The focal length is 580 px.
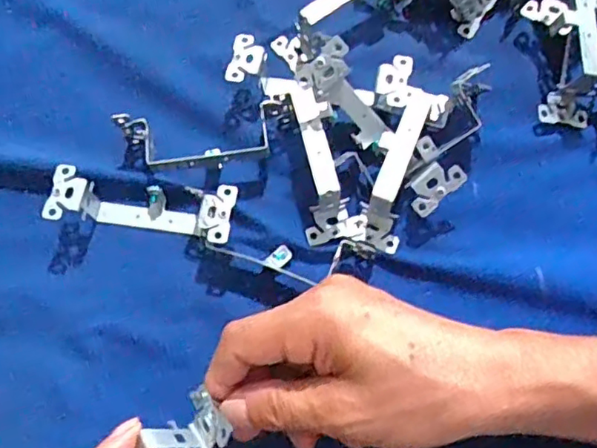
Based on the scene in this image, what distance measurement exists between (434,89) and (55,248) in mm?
249

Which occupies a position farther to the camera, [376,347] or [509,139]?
[509,139]

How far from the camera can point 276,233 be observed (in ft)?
1.11

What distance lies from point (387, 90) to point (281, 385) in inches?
6.98

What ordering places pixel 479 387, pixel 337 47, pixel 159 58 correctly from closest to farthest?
pixel 479 387 < pixel 337 47 < pixel 159 58

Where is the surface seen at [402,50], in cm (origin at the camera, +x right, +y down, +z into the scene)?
(6.7, -11.2, 37.4)

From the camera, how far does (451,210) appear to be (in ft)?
1.09

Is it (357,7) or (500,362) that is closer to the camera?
(500,362)

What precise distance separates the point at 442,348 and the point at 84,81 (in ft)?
0.94

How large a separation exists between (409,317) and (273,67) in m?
0.20

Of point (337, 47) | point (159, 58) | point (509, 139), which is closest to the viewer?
point (337, 47)

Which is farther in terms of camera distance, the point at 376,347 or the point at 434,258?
the point at 434,258

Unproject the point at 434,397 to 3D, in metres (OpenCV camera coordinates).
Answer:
(0.055, 0.070, 0.235)

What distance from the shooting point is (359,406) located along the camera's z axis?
0.24 metres

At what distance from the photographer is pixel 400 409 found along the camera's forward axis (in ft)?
0.78

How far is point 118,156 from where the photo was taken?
0.36 m

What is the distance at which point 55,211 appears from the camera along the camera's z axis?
12.70 inches

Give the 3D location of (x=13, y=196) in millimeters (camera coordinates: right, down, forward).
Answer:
(-174, -17, 354)

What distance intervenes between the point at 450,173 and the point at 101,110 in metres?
0.22

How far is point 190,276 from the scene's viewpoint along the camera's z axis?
1.106 ft

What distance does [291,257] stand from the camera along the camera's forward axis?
1.084 ft

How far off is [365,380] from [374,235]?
0.371 ft

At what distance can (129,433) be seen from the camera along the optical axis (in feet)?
0.80
